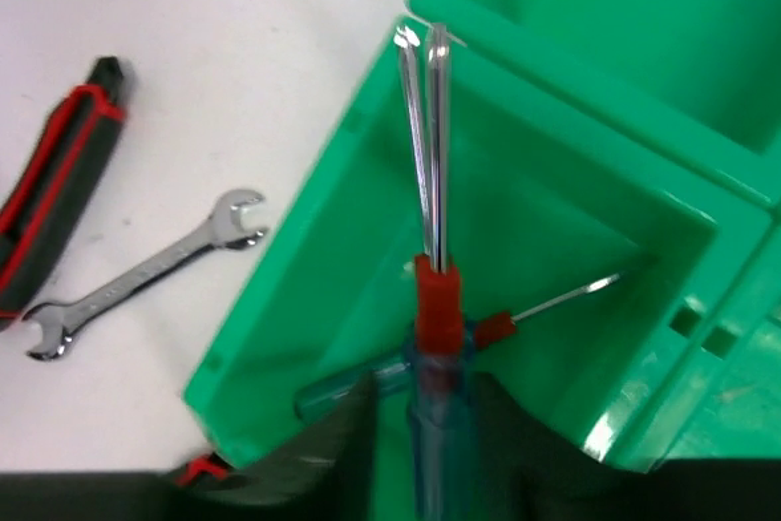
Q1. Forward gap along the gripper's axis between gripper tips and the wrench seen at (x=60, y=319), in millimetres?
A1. 95

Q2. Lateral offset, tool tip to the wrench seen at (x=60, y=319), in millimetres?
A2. left 193

